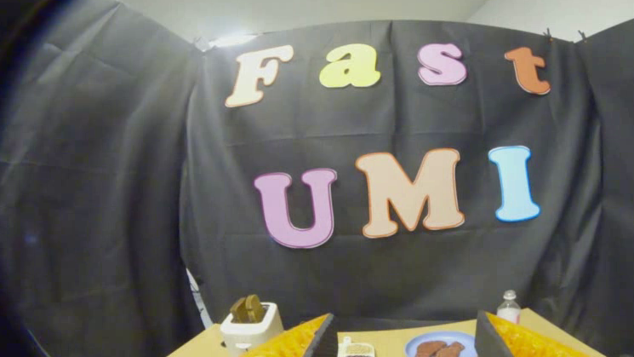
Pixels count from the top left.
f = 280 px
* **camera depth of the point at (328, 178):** 1035 millimeters
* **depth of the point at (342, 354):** 640 millimeters
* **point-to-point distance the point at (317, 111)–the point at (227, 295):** 936 millimeters
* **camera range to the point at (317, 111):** 1093 millimeters
